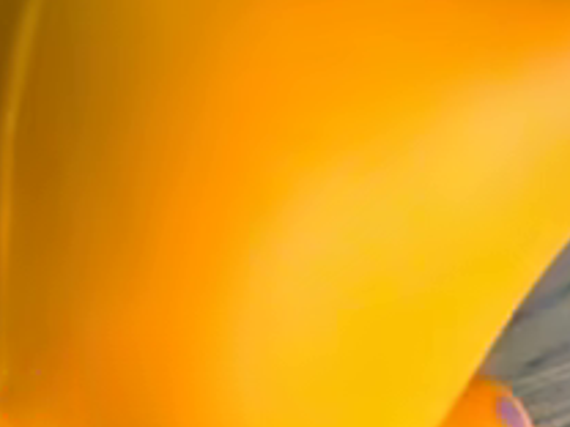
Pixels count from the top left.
### How far does the point at (311, 316) lie from the point of view of this shot? Give it in millimeters.
75 mm

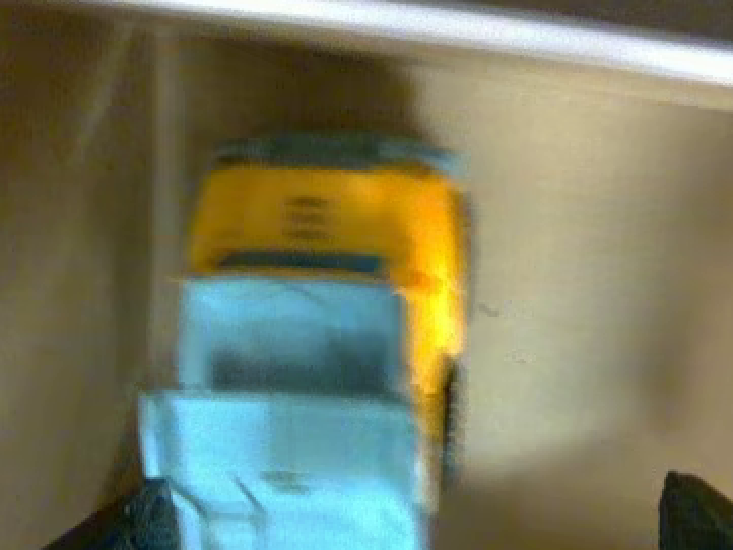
### How far does the point at (557, 246) lie from the point of view of this shot? Give it in millimeters.
169 mm

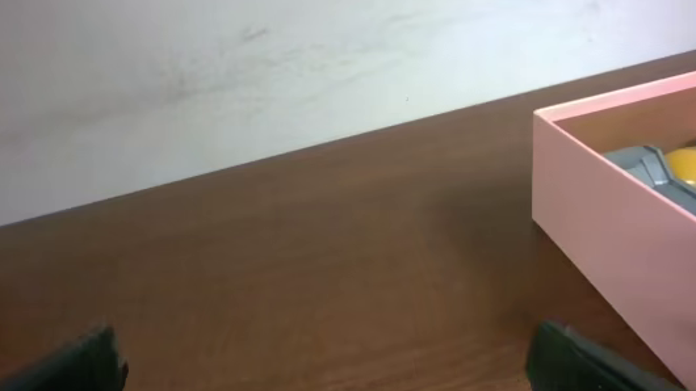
### How far does the point at (634, 257) lie from the point of view of this shot? Give it in millimeters.
248 mm

